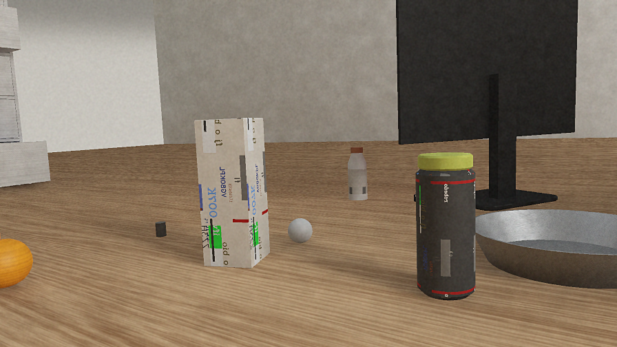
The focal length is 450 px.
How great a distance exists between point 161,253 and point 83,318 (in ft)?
0.77

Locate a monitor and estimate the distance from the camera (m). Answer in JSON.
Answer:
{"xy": [487, 80], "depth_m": 0.969}

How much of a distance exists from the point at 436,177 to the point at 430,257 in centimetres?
8.5

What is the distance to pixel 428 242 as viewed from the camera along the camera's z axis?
46.7 cm

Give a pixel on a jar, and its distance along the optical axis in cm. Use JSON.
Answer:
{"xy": [445, 225], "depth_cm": 45.5}

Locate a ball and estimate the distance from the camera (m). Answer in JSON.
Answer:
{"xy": [299, 230], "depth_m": 0.699}

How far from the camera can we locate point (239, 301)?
19.23 inches

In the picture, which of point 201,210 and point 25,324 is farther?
point 201,210

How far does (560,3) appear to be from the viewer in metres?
1.05

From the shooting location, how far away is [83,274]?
606 millimetres

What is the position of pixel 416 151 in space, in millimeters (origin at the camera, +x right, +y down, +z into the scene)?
(635, -128, 2625)

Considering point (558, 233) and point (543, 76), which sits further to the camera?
point (543, 76)

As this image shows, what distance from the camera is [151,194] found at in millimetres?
1331

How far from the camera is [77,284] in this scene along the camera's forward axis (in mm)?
566

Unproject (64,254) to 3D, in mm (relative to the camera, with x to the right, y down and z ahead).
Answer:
(-389, 129, 710)

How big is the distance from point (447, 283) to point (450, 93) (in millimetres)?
564

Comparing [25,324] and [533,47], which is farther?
[533,47]

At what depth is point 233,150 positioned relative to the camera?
0.59 meters

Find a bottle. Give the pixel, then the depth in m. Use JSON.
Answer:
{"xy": [357, 175], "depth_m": 1.079}

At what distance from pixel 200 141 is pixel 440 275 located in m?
0.35

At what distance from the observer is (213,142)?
1.945 ft
